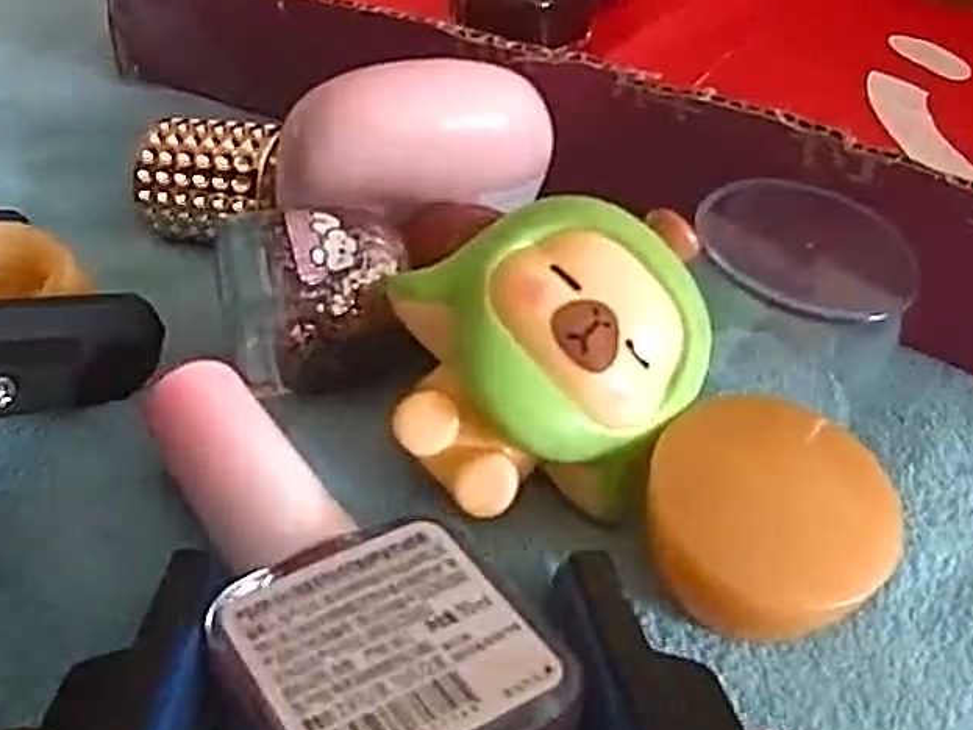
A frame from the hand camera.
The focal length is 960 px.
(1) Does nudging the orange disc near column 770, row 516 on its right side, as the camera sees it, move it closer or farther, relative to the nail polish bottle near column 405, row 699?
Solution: closer
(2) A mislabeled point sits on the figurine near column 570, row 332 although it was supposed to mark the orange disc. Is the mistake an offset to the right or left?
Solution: left
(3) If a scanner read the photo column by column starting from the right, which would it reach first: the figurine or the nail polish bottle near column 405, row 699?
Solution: the figurine
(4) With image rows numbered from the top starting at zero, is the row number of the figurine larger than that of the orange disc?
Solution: no
